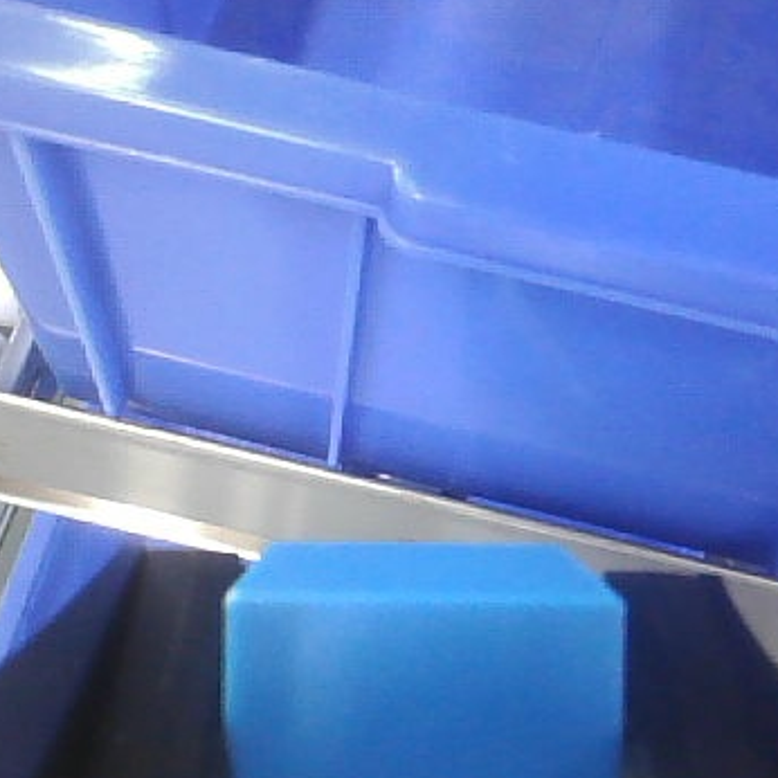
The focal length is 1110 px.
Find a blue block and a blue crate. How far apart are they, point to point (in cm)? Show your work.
Blue block: pixel (423, 693), depth ≈ 9.4 cm
Blue crate: pixel (693, 232), depth ≈ 19.1 cm
Difference in the image plane ≈ 7.3 cm
Depth difference = 19.1 - 9.4 = 9.7 cm
Total distance = √(difference in the image plane² + depth difference²) = √(7.3² + 9.7²) = 12.1 cm
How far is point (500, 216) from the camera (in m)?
0.191
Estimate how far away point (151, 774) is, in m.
0.087
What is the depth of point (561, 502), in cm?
33.4
